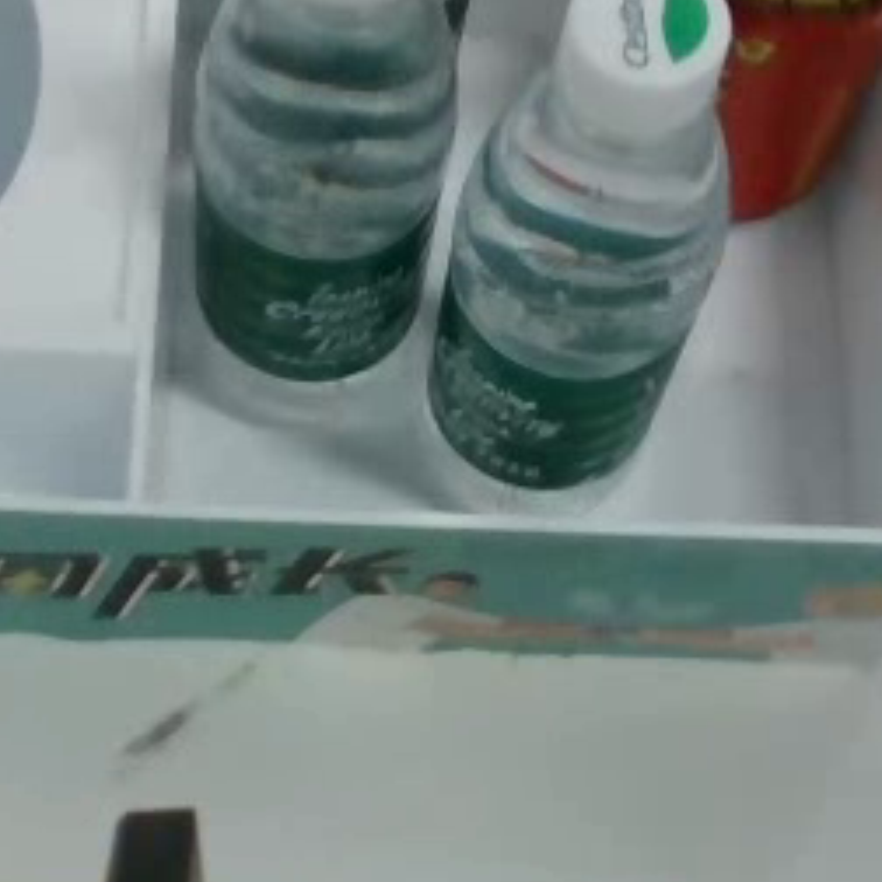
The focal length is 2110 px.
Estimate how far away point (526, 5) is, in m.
0.61
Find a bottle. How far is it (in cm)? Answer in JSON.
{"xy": [589, 225], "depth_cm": 44.0}
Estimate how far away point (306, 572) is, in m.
0.51
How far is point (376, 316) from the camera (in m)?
0.52
